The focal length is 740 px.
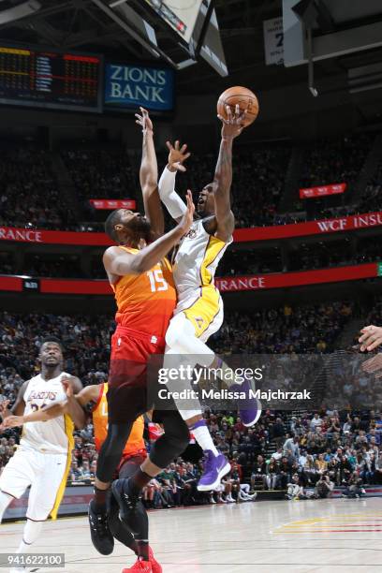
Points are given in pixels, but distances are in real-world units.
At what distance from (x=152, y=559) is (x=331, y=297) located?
25.8m

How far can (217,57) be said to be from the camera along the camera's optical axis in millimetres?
18312

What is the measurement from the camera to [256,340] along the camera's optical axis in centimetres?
2839

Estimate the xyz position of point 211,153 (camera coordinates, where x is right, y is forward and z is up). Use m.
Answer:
(0.90, 33.12, 5.95)

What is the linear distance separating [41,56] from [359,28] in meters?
11.2

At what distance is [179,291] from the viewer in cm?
525

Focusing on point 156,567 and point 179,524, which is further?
point 179,524

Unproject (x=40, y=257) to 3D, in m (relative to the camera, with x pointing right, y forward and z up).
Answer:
(-6.34, 31.31, 1.20)

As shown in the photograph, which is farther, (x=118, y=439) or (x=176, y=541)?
(x=176, y=541)

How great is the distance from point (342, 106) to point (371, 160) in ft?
8.32

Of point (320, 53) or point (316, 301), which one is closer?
point (320, 53)

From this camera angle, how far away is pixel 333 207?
3008 centimetres

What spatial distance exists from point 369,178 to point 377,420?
44.3 ft

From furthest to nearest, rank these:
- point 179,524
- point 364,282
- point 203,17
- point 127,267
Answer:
point 364,282, point 203,17, point 179,524, point 127,267

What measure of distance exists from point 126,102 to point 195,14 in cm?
1045

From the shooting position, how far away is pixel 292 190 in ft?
103

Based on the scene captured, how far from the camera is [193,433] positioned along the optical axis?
480 cm

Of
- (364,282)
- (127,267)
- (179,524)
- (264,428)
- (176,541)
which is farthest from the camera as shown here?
(364,282)

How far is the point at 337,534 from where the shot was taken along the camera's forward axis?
9375mm

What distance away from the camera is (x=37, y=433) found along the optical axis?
6891mm

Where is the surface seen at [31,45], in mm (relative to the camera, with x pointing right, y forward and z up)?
(-5199, 24188, 7851)

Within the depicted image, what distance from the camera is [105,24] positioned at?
26547mm

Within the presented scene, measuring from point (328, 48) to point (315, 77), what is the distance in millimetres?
13419
